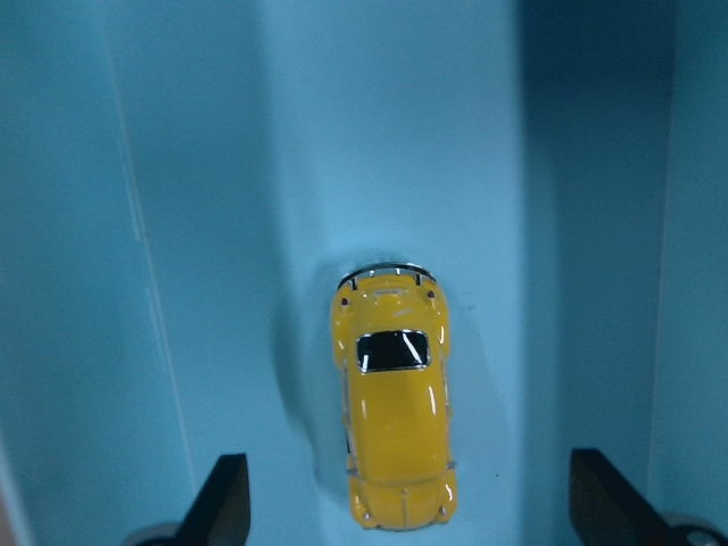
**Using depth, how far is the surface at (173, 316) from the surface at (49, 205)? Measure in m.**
0.06 m

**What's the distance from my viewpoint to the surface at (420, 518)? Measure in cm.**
21 cm

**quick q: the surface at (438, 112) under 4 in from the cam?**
no

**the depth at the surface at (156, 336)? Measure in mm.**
217 mm

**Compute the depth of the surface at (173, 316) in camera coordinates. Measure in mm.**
216 mm

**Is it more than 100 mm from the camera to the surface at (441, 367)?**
yes

